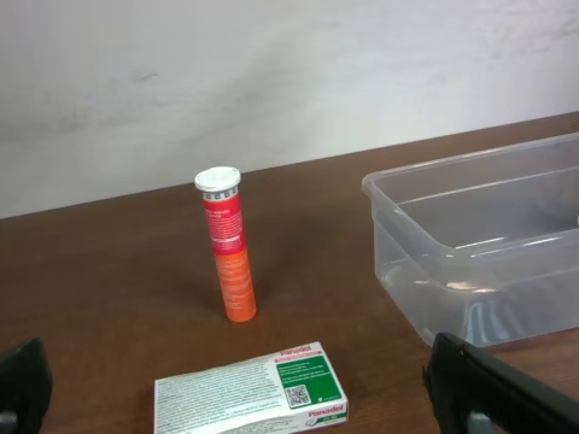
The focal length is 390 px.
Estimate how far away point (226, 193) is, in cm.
28.2
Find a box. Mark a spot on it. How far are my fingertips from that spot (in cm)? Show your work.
Where the fingertips would meet: pixel (238, 356), depth ≈ 9.5 cm
Box: pixel (497, 275), depth ≈ 24.3 cm
Ahead = object depth - fingertip depth = 24.3 - 9.5 = 14.8 cm
Right of the fingertips ≈ 16.0 cm
Down from the fingertips ≈ 0.2 cm
Total distance = √(ahead² + right² + down²) = √(14.8² + 16.0² + 0.2²) = 21.8 cm
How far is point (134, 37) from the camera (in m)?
0.534
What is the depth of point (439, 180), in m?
0.349
